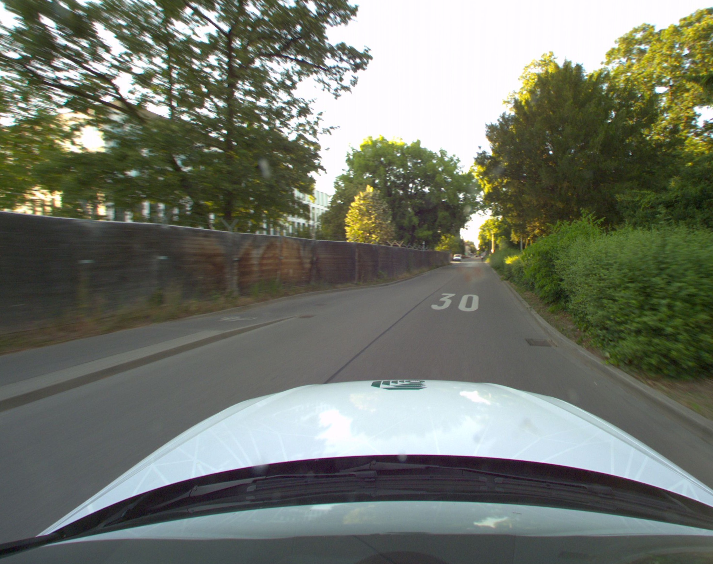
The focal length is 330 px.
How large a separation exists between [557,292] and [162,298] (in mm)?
10439

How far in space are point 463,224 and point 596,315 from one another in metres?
36.3

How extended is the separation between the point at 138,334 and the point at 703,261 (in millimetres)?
9696

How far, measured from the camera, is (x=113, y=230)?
789 cm

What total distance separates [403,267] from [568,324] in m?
17.4

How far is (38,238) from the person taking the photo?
6.71m

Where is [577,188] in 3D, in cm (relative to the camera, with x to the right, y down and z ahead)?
(966, -398, 1293)

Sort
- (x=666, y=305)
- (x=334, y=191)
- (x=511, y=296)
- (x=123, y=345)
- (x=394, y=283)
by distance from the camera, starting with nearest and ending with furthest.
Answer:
(x=666, y=305)
(x=123, y=345)
(x=511, y=296)
(x=394, y=283)
(x=334, y=191)

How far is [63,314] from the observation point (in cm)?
711

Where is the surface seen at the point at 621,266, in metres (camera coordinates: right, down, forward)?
(3.76, -0.21, 4.22)

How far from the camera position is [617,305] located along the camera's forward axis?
4188 mm

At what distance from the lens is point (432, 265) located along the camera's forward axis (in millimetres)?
38658

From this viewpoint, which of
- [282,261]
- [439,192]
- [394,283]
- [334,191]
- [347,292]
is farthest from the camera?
[439,192]

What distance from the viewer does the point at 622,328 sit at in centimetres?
417

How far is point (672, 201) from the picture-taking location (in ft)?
25.9

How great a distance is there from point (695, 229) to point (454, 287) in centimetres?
1087

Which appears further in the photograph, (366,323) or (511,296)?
(511,296)

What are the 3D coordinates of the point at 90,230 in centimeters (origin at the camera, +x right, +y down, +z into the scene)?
(-547, -110, 746)

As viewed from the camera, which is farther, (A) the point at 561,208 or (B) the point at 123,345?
(A) the point at 561,208

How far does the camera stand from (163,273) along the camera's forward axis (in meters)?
8.91

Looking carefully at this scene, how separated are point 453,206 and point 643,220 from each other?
32.3 meters

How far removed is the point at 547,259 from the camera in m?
9.09

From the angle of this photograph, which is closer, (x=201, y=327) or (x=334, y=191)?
(x=201, y=327)
